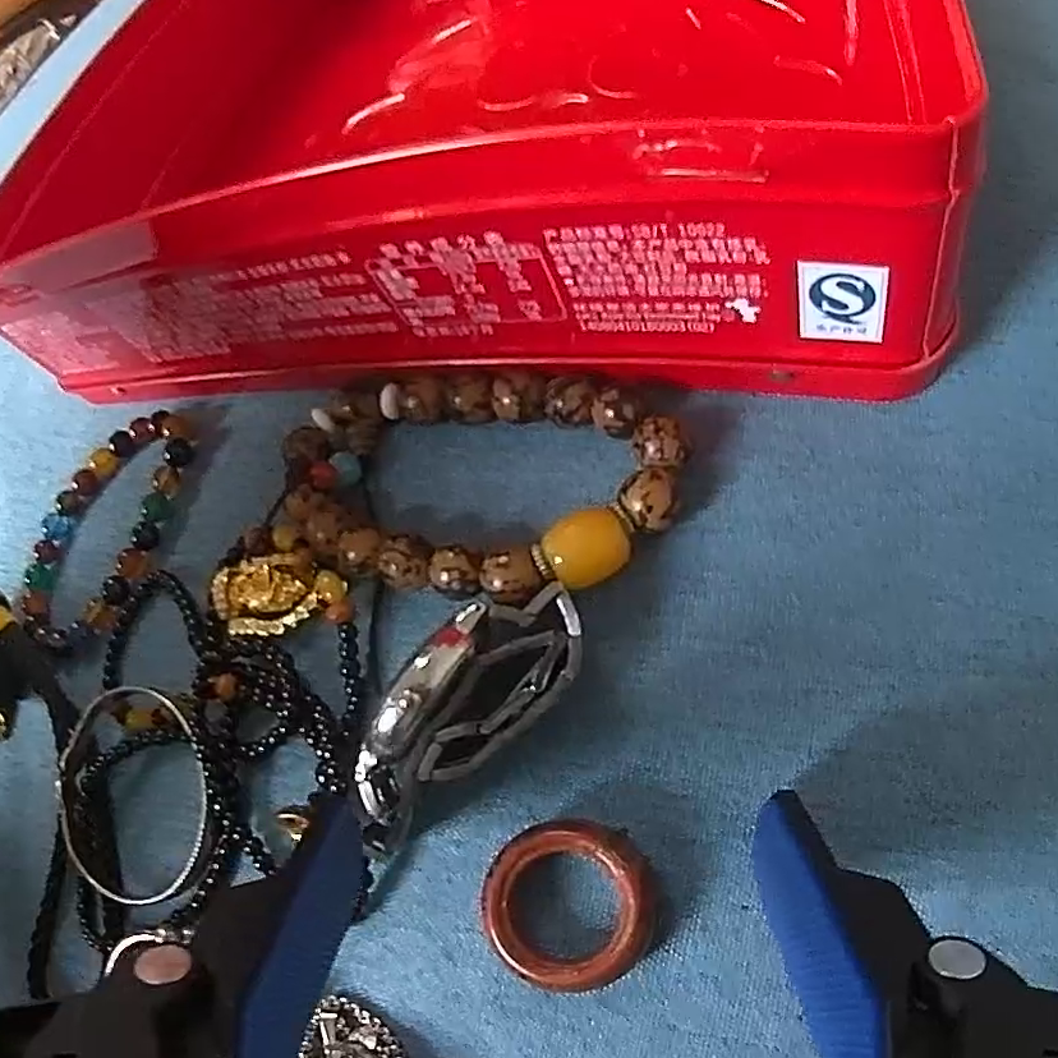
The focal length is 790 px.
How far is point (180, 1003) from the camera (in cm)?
6.5
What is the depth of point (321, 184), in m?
0.111
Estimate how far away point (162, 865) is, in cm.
15.0
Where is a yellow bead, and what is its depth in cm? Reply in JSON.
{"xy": [589, 544], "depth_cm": 13.4}
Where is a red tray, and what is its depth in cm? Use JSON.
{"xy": [603, 83], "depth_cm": 19.4}
